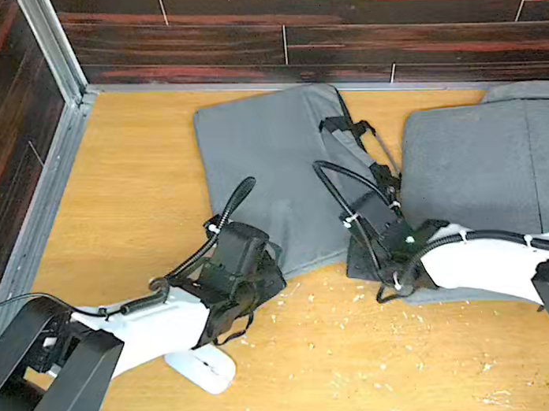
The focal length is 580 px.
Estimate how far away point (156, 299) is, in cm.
60.9
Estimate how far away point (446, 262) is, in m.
0.65
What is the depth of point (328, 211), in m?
1.00
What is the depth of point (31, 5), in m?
1.06
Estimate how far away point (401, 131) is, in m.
1.13
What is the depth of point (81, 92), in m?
1.24
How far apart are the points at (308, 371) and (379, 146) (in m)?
0.44
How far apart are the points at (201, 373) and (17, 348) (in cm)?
41.6
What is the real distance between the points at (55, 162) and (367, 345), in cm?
71.7
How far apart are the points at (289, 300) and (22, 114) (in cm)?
59.1
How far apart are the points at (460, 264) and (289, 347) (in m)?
0.37
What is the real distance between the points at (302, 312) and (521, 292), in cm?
42.7
